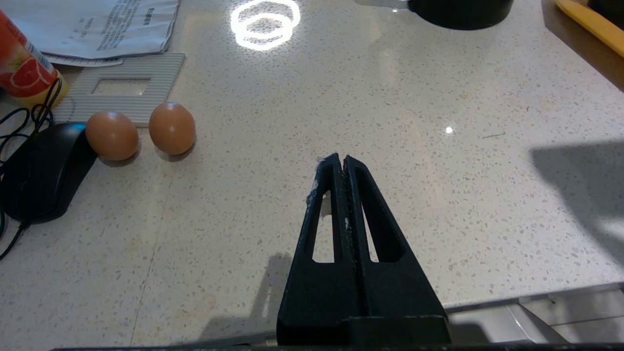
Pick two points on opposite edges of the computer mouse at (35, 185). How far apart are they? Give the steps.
Real size ~ 10.7 cm
Endpoints: (16, 220), (71, 123)
Size in pixels = sqrt((71 - 16)**2 + (220 - 123)**2) = 112 px
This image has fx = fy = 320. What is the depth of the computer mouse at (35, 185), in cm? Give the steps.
Depth = focal length * real size / size in pixels = 320 * 10.7 / 112 = 30.6 cm
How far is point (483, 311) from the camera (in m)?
0.237
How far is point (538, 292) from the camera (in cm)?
23.7
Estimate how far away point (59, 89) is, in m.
0.388
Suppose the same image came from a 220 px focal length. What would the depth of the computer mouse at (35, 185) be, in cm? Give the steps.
Depth = focal length * real size / size in pixels = 220 * 10.7 / 112 = 21.0 cm
